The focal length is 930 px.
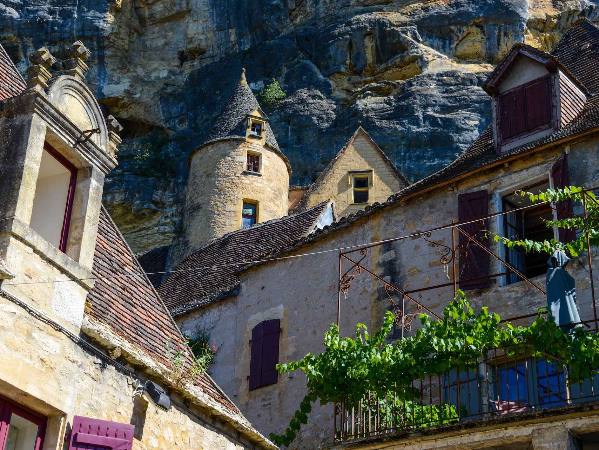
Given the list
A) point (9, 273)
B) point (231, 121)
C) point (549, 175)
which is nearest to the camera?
point (9, 273)

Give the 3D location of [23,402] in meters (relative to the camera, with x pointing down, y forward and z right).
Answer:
(1.37, 7.24, -2.13)

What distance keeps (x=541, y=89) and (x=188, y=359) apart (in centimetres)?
759

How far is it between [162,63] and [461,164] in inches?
1086

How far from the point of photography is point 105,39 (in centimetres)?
3932

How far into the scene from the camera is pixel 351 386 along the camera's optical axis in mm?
9563

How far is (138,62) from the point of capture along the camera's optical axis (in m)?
39.9

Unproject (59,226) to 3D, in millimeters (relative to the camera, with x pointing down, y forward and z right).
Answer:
(13, 8456, -2164)

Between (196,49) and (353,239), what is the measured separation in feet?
89.6

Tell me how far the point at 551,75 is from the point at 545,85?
0.20 metres

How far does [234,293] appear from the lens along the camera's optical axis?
16.2 m

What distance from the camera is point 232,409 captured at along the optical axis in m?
9.51

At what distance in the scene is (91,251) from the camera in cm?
846

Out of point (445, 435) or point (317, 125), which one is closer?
point (445, 435)

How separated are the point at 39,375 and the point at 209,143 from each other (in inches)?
864

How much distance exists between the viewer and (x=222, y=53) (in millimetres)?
39680

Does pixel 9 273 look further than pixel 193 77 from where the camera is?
No

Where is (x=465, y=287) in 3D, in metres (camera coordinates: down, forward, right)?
(0.86, 12.80, 2.29)

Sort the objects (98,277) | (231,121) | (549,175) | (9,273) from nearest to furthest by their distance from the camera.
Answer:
(9,273) < (98,277) < (549,175) < (231,121)

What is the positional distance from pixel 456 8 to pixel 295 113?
7.63 m

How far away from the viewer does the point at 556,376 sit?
10768mm

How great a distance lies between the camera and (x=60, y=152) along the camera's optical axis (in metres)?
8.53

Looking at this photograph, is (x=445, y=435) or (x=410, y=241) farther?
(x=410, y=241)
